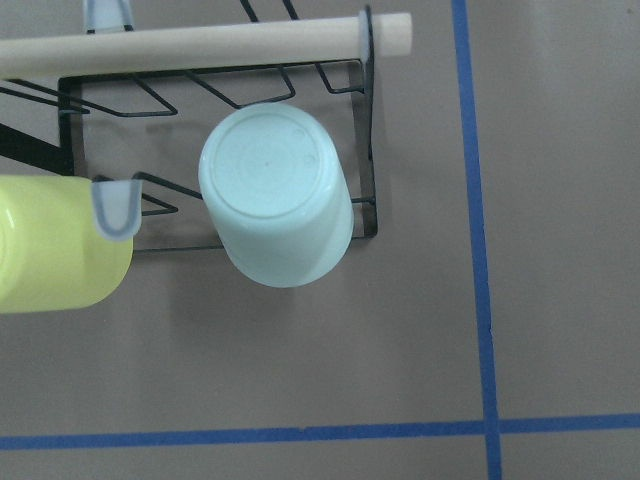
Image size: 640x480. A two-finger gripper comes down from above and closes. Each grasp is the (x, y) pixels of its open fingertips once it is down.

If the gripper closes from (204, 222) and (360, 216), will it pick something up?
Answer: Yes

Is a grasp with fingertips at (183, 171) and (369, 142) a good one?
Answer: Yes

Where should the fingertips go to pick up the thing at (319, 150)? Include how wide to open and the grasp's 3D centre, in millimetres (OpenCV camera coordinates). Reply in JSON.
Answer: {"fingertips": [[195, 211], [366, 197]], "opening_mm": 80, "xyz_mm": [-19, -17, 214]}

